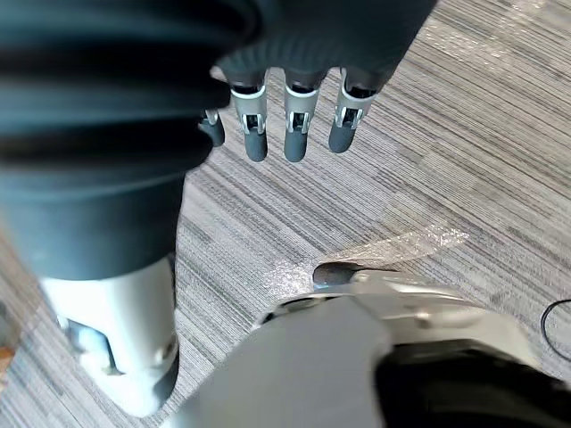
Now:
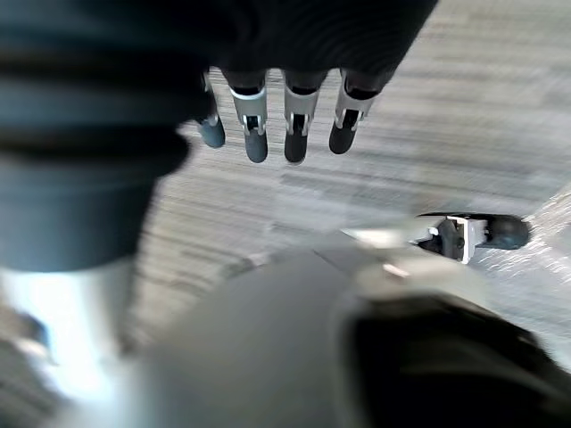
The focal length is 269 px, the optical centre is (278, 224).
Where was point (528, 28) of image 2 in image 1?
[447, 97]
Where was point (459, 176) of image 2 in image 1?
[317, 206]
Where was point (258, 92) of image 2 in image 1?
on the gripper
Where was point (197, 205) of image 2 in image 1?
hidden
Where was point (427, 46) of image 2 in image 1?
hidden
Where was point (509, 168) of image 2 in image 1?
[358, 216]
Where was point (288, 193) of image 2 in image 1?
hidden
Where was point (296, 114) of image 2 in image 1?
on the gripper
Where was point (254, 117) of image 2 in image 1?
on the gripper
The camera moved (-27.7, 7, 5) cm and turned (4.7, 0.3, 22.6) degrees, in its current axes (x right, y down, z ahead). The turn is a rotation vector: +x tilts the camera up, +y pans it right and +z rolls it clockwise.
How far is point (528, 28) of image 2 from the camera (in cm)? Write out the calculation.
In image 1: (447, 97)
Lens distortion: too large to triangulate
Depth by eye ≈ 52.1 cm
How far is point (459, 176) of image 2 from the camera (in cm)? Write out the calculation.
In image 1: (317, 206)
Lens distortion: small
Corrected for the turn = (317, 206) rotated by (-4.7, -0.3, -22.6) degrees = (310, 214)
Shift in x = 310 − 459 = -149 px
Pixels from centre = 310 − 278 = 32 px
Depth = (focal length × move right − pixels from centre × move ahead) / shift = (269 × (-27.7) − 32 × 5) / (-149) = (-7451.3 − 160) / (-149) = -7611.3 / (-149) = 51.1 cm
